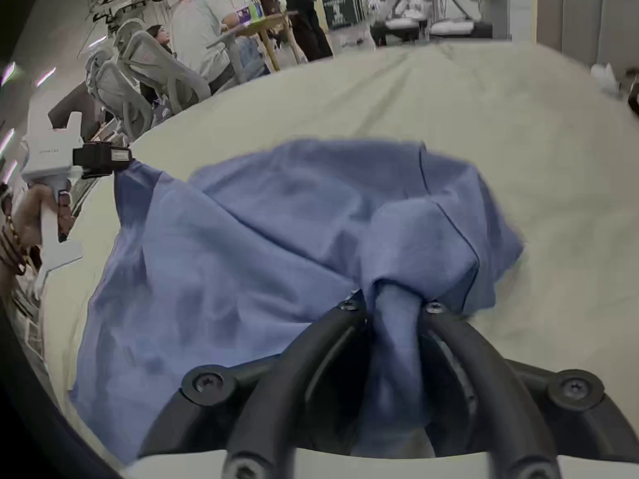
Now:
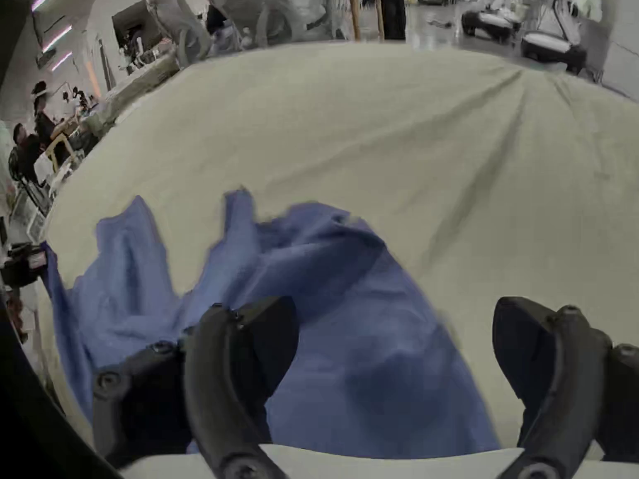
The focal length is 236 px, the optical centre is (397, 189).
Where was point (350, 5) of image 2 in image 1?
[266, 49]
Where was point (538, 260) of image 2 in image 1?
[416, 139]
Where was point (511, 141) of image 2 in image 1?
[395, 91]
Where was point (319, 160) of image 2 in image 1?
[261, 144]
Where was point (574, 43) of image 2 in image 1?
[477, 20]
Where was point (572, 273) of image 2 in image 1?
[447, 139]
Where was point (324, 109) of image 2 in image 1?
[259, 119]
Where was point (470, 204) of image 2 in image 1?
[363, 129]
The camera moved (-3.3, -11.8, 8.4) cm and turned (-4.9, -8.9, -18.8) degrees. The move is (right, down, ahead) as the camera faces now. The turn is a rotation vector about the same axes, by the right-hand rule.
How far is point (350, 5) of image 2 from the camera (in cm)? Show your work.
In image 1: (266, 49)
Lens distortion: too large to triangulate
Depth by eye ≈ 127.7 cm
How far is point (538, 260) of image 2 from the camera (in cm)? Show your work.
In image 1: (416, 139)
Lens distortion: too large to triangulate
Depth by eye ≈ 16.4 cm
